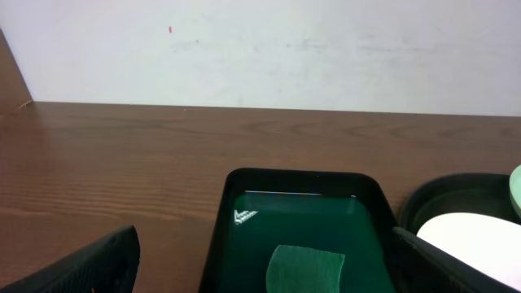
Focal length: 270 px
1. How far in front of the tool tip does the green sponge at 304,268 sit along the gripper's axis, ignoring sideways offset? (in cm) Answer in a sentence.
Looking down the gripper's axis, the fingertips are behind the green sponge at 304,268 by 9.3 centimeters.
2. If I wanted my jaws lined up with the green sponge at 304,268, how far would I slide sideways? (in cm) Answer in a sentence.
For the fingers to line up with the green sponge at 304,268, the hand should shift 3.8 centimeters to the right.
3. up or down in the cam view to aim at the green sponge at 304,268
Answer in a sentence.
From the wrist cam's viewpoint, getting the tool on the green sponge at 304,268 means going down.
